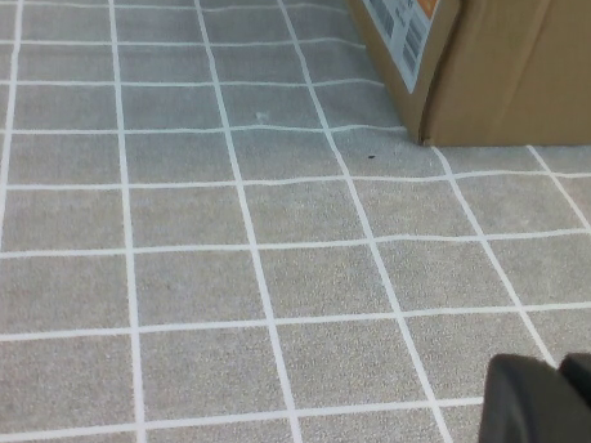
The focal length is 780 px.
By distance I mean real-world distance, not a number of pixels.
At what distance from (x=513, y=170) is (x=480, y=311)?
98 millimetres

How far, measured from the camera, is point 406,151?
378mm

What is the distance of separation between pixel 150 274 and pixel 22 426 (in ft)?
0.255

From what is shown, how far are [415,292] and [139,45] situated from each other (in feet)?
0.708

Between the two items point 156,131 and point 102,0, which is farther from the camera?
point 102,0

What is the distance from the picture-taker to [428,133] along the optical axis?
378mm

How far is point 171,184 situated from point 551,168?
7.10 inches

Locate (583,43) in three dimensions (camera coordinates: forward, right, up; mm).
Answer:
(356, 126, 78)

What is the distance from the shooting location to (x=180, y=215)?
32.6 cm

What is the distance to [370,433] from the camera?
0.256 m

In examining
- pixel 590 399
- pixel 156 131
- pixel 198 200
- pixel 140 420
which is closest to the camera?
pixel 590 399

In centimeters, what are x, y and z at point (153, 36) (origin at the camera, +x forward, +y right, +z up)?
(43.5, -7.8, 10.2)

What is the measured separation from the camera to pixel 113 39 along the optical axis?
428 millimetres

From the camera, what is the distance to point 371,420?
0.259m

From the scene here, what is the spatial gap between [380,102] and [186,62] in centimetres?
10.5

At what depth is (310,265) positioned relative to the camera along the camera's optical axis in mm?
312

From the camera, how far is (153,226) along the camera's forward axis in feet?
1.047

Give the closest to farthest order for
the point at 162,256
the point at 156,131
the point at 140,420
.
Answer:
the point at 140,420
the point at 162,256
the point at 156,131

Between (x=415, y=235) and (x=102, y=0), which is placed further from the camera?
(x=102, y=0)

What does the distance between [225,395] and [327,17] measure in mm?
282

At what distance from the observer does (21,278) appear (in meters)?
0.288

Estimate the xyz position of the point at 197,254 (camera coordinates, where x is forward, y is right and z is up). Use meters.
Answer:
(0.309, -0.039, -0.013)

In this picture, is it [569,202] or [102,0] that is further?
[102,0]
